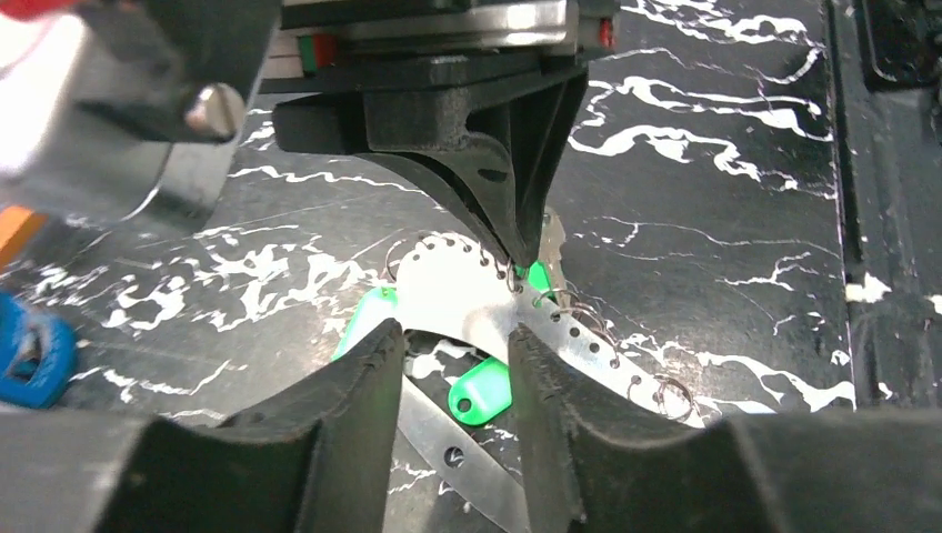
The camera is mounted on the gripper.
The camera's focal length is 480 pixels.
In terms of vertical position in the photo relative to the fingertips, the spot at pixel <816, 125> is further up.
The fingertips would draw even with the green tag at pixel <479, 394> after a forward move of 6 millimeters.
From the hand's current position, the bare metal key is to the right.
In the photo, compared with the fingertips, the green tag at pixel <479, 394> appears lower.
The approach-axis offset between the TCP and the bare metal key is 78 millimeters.
